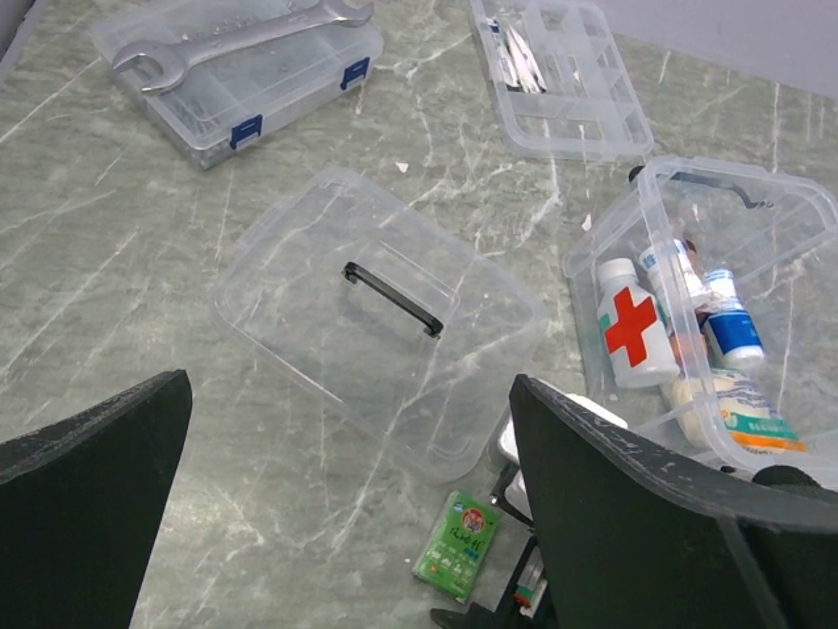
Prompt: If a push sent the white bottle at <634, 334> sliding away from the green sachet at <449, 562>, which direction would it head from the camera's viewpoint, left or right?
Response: right

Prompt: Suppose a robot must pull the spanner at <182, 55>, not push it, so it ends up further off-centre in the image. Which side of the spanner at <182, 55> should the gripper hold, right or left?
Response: left

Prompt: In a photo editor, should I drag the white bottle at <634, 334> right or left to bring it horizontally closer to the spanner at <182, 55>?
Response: left

